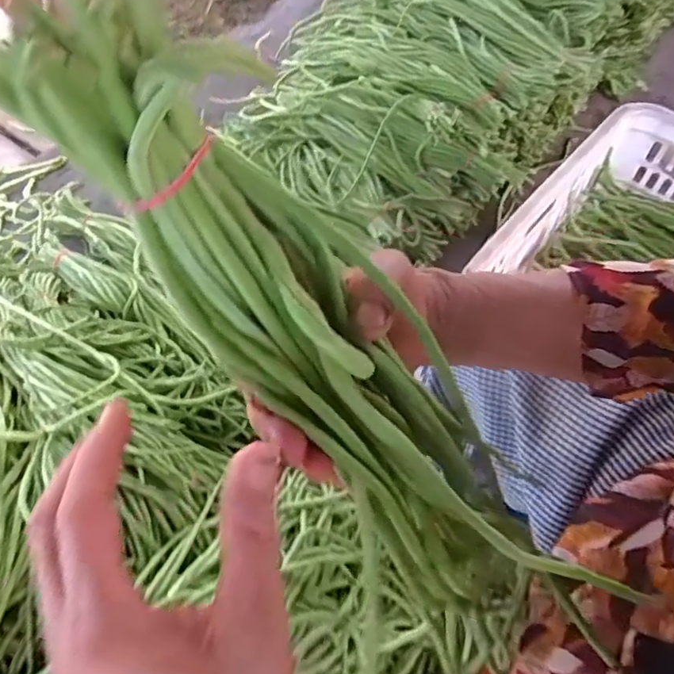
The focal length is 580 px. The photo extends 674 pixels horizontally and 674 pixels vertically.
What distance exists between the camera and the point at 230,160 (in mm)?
219

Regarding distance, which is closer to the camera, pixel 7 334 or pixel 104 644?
pixel 104 644

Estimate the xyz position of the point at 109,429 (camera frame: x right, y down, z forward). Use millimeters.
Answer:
(-86, 34, 217)

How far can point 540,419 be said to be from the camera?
1.589 ft

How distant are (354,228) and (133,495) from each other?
1.902 feet

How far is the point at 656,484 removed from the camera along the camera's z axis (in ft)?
1.328

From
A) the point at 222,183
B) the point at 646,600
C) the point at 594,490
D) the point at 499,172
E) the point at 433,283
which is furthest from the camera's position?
the point at 499,172

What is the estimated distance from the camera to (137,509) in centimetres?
66.3

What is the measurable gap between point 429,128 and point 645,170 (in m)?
0.357

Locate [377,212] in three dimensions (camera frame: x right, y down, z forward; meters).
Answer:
(0.068, -0.221, 1.005)

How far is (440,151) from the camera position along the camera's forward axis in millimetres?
1026

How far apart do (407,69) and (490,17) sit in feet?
0.639

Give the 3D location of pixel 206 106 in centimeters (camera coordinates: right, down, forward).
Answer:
(-29.9, -52.7, 127.9)

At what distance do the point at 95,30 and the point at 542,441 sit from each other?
43.9 cm

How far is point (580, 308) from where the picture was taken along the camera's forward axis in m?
0.348

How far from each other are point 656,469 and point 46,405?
2.078ft

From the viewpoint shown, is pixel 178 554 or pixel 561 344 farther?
pixel 178 554

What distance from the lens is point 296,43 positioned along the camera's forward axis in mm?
1307

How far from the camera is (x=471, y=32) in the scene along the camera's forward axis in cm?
108.9

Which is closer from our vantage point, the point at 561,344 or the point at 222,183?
the point at 222,183

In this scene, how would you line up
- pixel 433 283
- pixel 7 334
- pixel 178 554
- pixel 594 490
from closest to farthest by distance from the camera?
pixel 433 283, pixel 594 490, pixel 178 554, pixel 7 334

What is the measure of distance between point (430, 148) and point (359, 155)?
0.421ft

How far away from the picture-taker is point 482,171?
103.8cm
